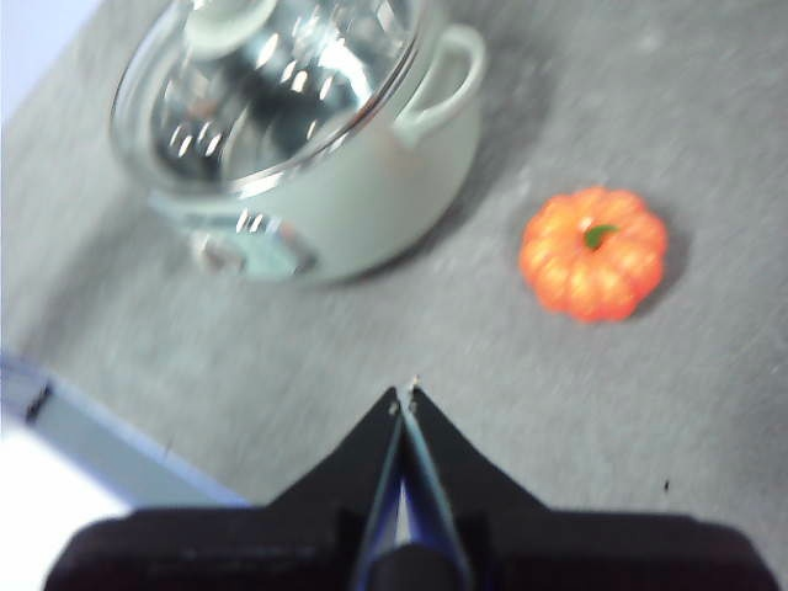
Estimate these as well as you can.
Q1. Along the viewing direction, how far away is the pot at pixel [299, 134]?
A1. ~49.8 cm

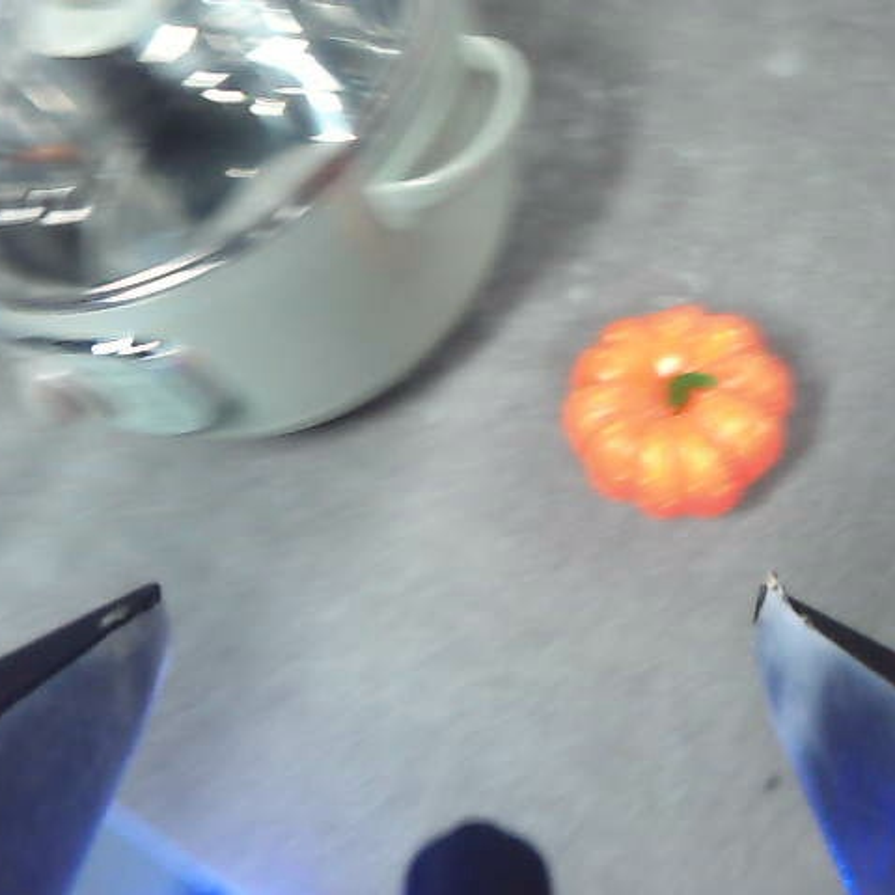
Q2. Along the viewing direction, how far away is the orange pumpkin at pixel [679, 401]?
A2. ~30.5 cm

